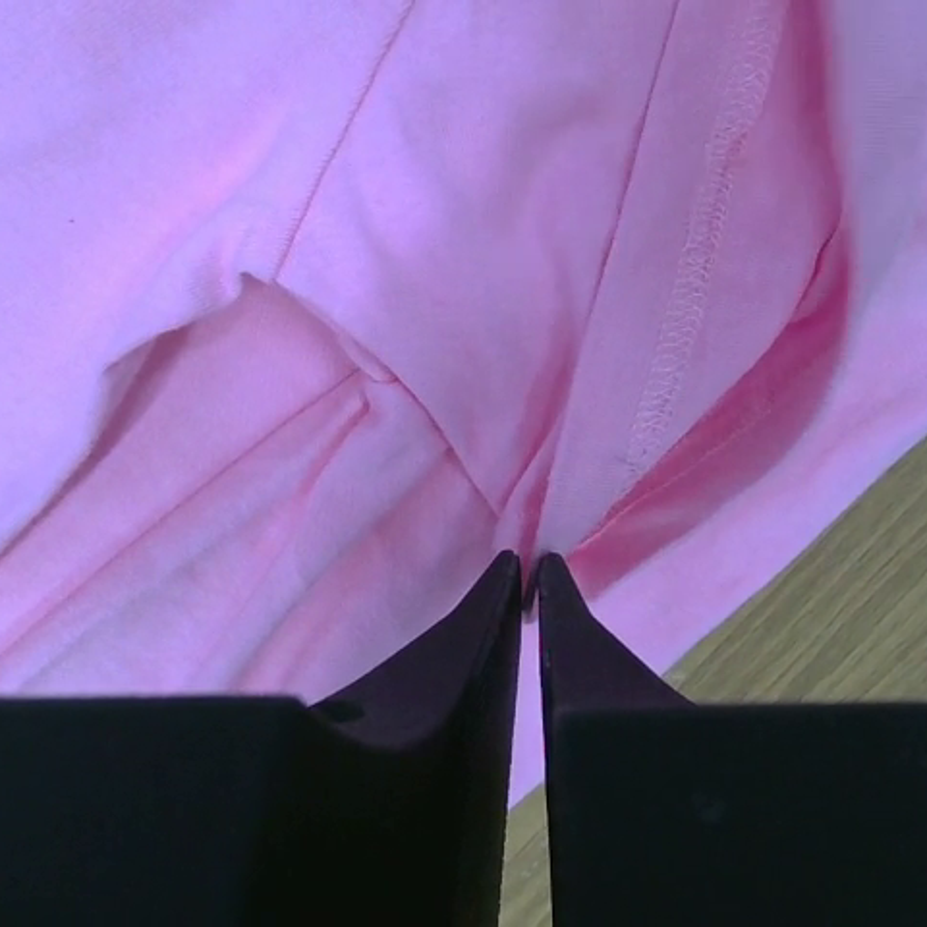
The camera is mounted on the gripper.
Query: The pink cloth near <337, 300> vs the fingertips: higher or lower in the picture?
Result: Higher
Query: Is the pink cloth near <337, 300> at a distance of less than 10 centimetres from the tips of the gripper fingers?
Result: Yes
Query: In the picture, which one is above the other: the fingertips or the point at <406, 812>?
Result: The fingertips
